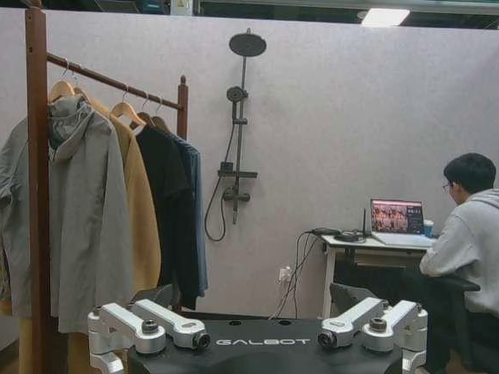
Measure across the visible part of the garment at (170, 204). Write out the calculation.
True size ≈ 64.6 cm
Edge pixels: (159, 131), (186, 305)
Size in the image = √((186 − 159)² + (305 − 131)²) = 176 px
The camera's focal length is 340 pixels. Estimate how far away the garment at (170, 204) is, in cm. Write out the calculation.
Distance = focal length × true size ÷ size in the image = 340 × 64.6 ÷ 176 = 124.8 cm
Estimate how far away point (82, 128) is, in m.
0.946
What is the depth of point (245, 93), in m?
2.275
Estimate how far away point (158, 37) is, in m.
2.380
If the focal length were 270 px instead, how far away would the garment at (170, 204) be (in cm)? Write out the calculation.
Distance = focal length × true size ÷ size in the image = 270 × 64.6 ÷ 176 = 99.1 cm
